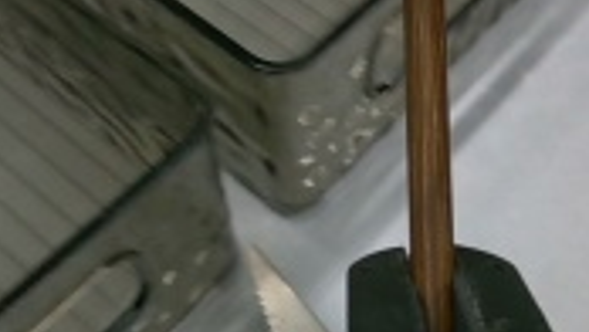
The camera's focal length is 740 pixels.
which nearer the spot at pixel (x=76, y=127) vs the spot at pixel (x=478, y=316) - The spot at pixel (x=478, y=316).
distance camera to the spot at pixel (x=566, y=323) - 8.6in.
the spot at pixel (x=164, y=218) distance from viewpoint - 6.9in.
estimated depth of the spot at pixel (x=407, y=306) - 3.5in.
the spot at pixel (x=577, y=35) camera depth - 10.8in.
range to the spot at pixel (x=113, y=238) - 6.5in.
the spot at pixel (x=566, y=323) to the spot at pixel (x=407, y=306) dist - 5.9in.
